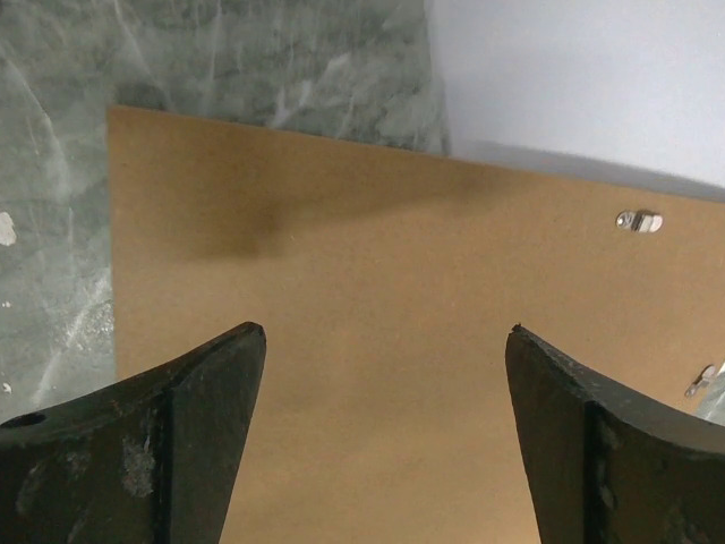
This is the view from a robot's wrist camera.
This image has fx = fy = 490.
1. From where this photo was taken, how far away is the brown backing board @ (433, 317)?
1) 8.3 inches
2) 5.3 inches
3) 20.0 inches
4) 12.9 inches
1
2. In this image, is the point at (49, 197) over 9 inches away from the camera?
1) Yes
2) No
2
3. Work out how far the point at (402, 50) is from the camera's viewpoint.
1) 3.3 inches
2) 6.4 inches
2
